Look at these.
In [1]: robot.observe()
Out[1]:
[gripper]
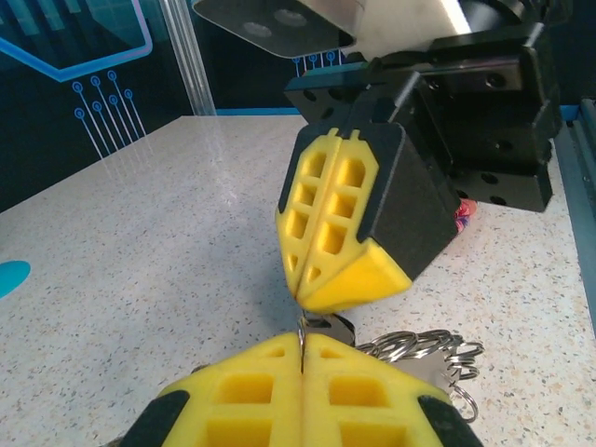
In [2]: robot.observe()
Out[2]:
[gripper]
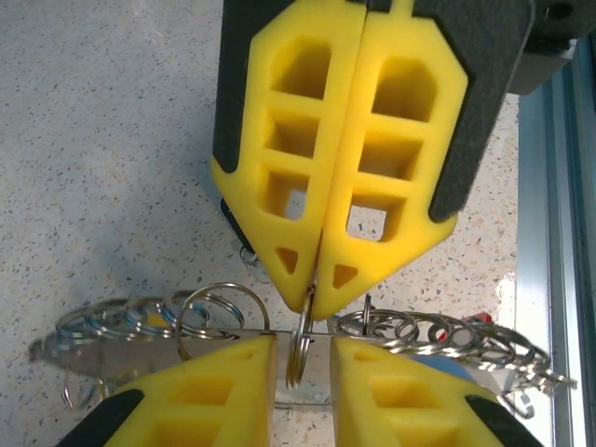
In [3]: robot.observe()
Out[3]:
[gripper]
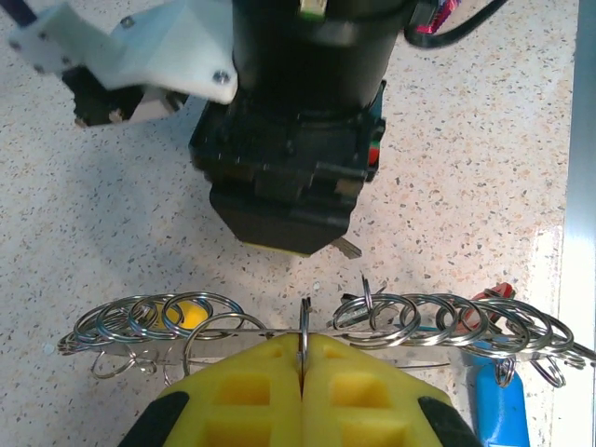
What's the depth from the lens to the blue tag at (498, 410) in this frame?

0.171 m

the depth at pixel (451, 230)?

0.216 m

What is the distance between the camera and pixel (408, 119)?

0.252 m

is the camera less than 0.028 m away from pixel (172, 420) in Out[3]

No

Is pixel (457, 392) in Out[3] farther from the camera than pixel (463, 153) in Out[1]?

Yes

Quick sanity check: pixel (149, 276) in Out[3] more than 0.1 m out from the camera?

Yes

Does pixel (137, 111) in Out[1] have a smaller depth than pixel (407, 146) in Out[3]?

No

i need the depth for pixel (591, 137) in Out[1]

0.460 m

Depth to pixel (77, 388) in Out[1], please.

0.254 m

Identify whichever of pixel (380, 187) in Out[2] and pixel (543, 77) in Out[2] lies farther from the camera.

Pixel (543, 77) in Out[2]

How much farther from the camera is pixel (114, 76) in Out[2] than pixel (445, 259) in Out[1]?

0.048 m

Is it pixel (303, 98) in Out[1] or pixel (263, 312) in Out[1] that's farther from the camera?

Pixel (263, 312) in Out[1]

